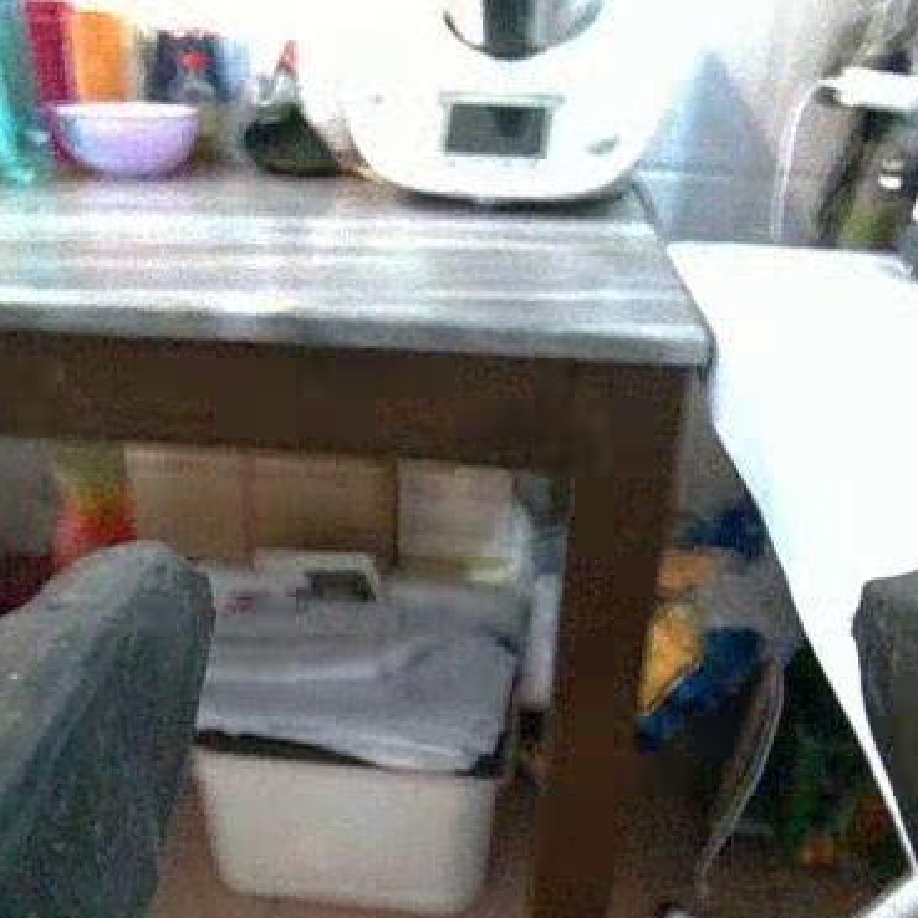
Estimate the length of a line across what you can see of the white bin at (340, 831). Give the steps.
Actual size ≈ 28.8 cm
Edge pixels: (211, 823), (489, 842)
Apparent size = √((489 − 211)² + (842 − 823)²) = 279 px
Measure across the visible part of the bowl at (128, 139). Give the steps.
Actual size ≈ 12.3 cm
Edge pixels: (60, 139), (192, 139)
Apparent size = 192 − 60 = 132 px
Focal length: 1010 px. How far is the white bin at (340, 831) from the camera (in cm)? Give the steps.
Depth = focal length × actual size / apparent size = 1010 × 28.8 / 279 = 104.3 cm
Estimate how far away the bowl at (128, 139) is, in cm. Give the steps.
Depth = focal length × actual size / apparent size = 1010 × 12.3 / 132 = 94.1 cm
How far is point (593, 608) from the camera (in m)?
0.646
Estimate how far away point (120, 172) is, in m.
0.980
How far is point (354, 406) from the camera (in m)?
0.583
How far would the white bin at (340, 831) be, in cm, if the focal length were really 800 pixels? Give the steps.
Depth = focal length × actual size / apparent size = 800 × 28.8 / 279 = 82.6 cm
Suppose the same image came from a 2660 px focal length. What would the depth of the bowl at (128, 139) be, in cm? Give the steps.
Depth = focal length × actual size / apparent size = 2660 × 12.3 / 132 = 247.9 cm
